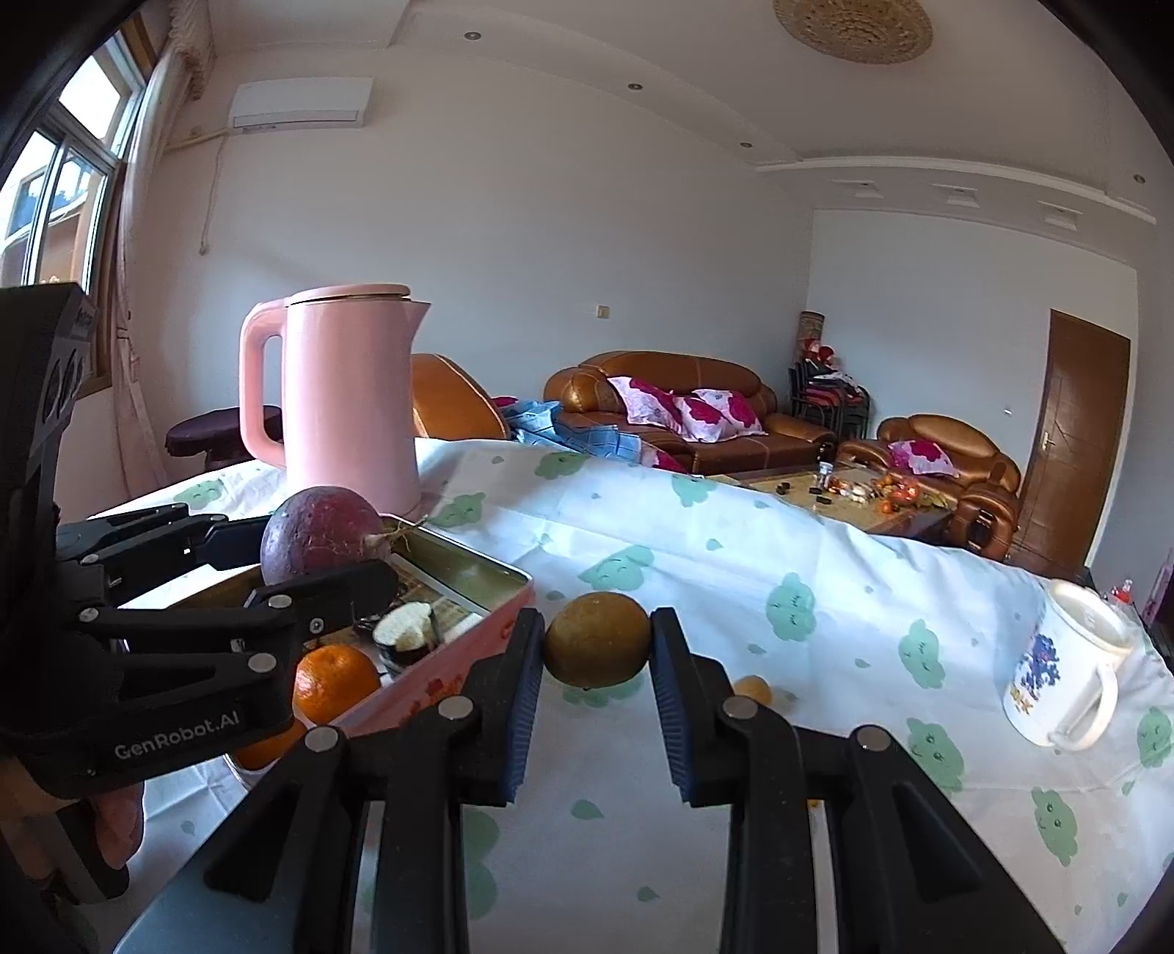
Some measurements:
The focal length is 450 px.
Q: Which horizontal direction in the image must a gripper holding the small brown-yellow fruit seen at (596,643) go to deliver it to the orange seen at (336,677), left or right?
A: Left
Q: If the camera photo were rotated 180 degrees, which side of the small brown-yellow fruit seen at (596,643) would the orange seen at (336,677) appear on: right or left?
A: Right
Q: If this photo were rotated 180 degrees, would the purple fruit seen at (320,528) end up right of centre?
A: Yes
Q: If the rule is 'grab the orange seen at (336,677) unless it is closer to the camera than the small brown-yellow fruit seen at (596,643)', should the orange seen at (336,677) be grabbed?
A: Yes
Q: Compared with the purple fruit seen at (320,528), does the orange seen at (336,677) have more room between it and the photo's top edge?
A: Yes
